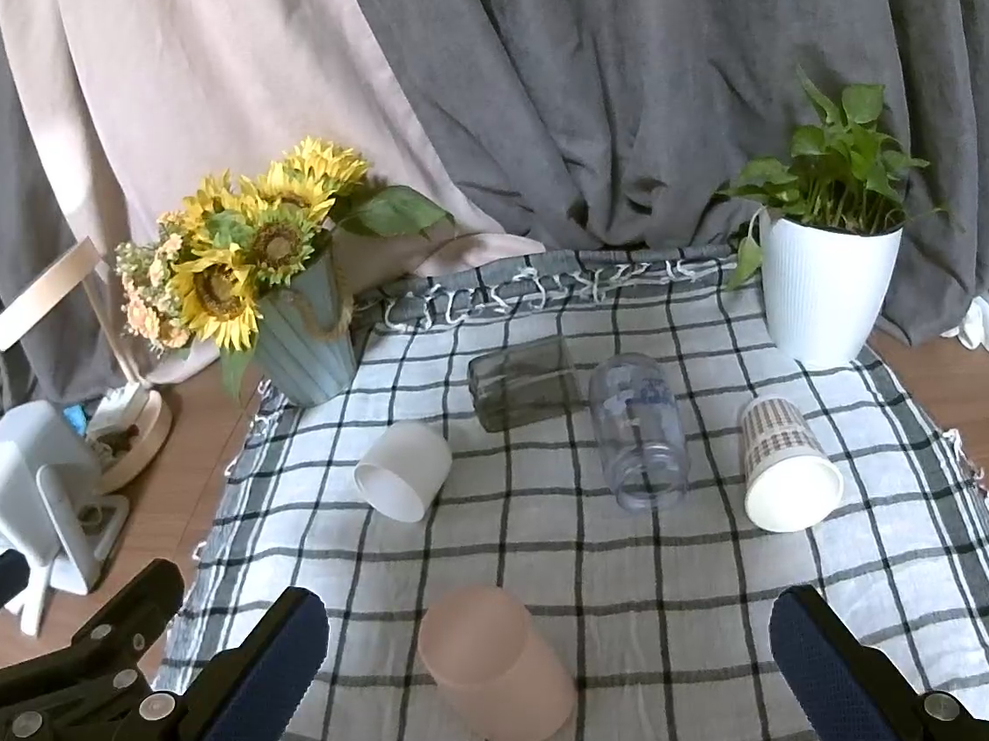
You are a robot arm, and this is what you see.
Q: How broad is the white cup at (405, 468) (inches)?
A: 2.5 inches.
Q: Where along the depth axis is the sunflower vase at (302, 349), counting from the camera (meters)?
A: 0.519 meters.
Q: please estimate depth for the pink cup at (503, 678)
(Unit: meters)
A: 0.238 meters.
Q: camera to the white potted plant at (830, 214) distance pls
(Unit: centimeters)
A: 43.1 centimeters.
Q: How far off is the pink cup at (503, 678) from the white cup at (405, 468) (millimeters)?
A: 212 millimeters.
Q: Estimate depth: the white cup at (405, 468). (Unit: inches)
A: 16.1 inches.
